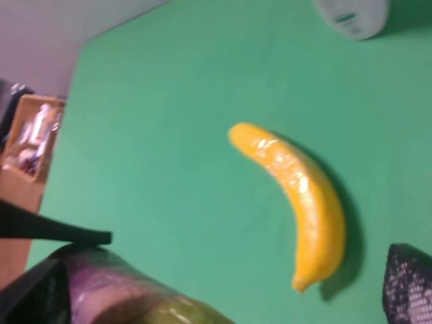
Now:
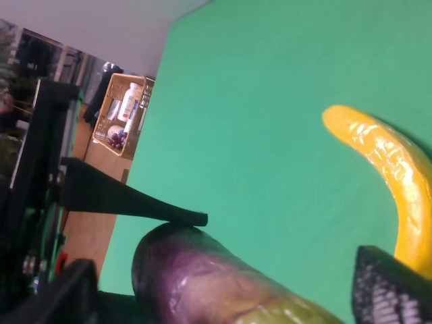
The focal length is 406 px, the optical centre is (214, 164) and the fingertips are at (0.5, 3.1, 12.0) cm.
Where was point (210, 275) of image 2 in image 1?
[106, 288]
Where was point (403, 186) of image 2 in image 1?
[300, 194]
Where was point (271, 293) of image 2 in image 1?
[159, 296]
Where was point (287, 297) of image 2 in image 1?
[174, 298]
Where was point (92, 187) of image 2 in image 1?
out of view
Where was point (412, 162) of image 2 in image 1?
[306, 172]
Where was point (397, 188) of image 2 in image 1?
[295, 196]
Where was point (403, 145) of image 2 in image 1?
[298, 157]
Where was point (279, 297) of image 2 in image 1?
[166, 299]
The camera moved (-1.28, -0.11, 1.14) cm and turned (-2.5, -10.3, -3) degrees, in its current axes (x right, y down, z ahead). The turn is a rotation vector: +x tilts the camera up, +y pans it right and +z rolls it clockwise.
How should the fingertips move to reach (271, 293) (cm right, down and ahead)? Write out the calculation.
Match in image 1: (159, 296)
Lens distortion: small
Without the rotation = (159, 296) rotated by (2.5, 10.3, 3) degrees = (226, 274)
Shift in x = 226 - 271 = -45 px
Pixels from centre = 226 - 214 = 12 px
Depth = (focal length × move right - pixels from centre × move ahead) / shift = (406 × (-1.28) - 12 × 1.14) / (-45) = (-519.68 - 13.68) / (-45) = -533.36 / (-45) = 11.9 cm
Right of the camera = (x - centre x) × depth / focal length = (271 - 214) × 11.9 / 406 = 1.7 cm
Down from the camera = (y - centre y) × depth / focal length = (293 - 164) × 11.9 / 406 = 3.8 cm
From the fingertips = (right, down, depth) - fingertips = (1.7, 3.8, 11.9) - (0.5, 3.1, 12.0) = (1.2, 0.7, -0.1) cm
Between the fingers? yes
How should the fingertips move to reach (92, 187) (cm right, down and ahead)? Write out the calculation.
Match in image 1: out of view, so can't triangulate
Depth by eye ≈ 18.7 cm
Right of the camera = (x - centre x) × depth / focal length = (92 - 214) × 18.7 / 406 = -5.6 cm
Down from the camera = (y - centre y) × depth / focal length = (187 - 164) × 18.7 / 406 = 1.1 cm
From the fingertips = (right, down, depth) - fingertips = (-5.6, 1.1, 18.7) - (0.5, 3.1, 12.0) = (-6.1, -2.0, 6.7) cm
Between the fingers? no
